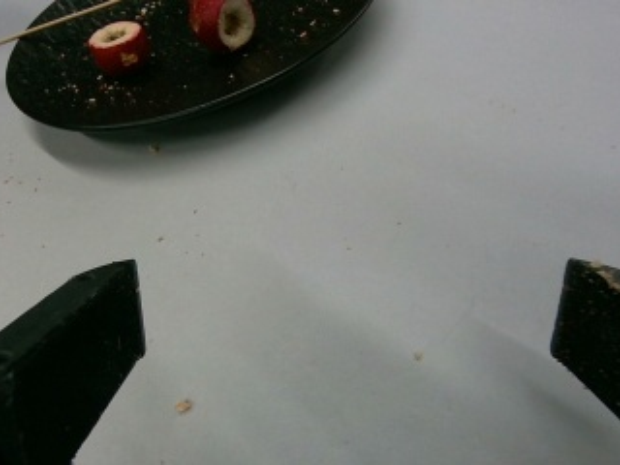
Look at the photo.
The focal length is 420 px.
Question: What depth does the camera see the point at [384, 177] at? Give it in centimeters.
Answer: 15.8

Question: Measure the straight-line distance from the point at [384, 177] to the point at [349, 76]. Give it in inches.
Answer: 2.6

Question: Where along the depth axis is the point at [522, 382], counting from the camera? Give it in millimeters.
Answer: 109

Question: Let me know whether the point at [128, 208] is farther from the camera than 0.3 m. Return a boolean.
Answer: False

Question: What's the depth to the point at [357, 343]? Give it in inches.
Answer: 4.8

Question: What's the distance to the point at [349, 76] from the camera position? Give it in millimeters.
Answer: 198

